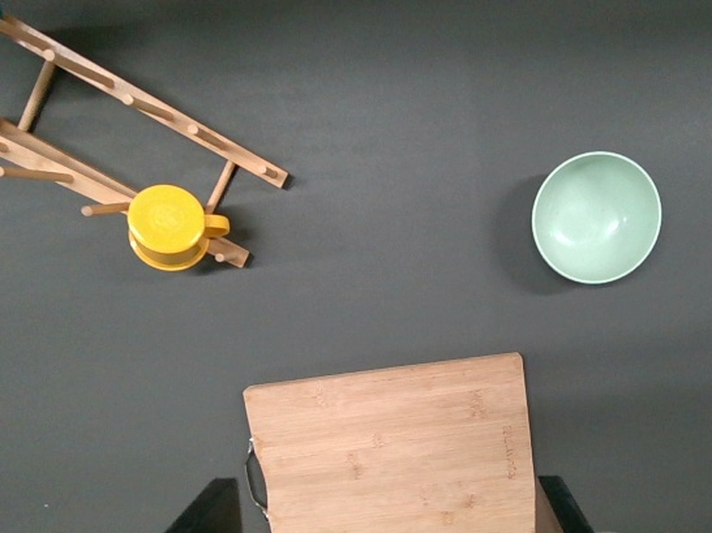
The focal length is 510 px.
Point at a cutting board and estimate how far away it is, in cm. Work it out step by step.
Position in the image: (400, 461)
Opposite edges: (264, 478), (530, 445)
Size in pixels = sqrt((530 - 264)**2 + (478 - 445)**2) = 268 px
True size ~ 32.4 cm
Depth = focal length * true size / size in pixels = 510 * 32.4 / 268 = 61.7 cm
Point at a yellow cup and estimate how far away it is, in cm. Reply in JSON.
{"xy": [170, 224], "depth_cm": 47.4}
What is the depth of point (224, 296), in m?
0.59
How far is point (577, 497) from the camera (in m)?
0.63
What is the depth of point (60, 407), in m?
0.61
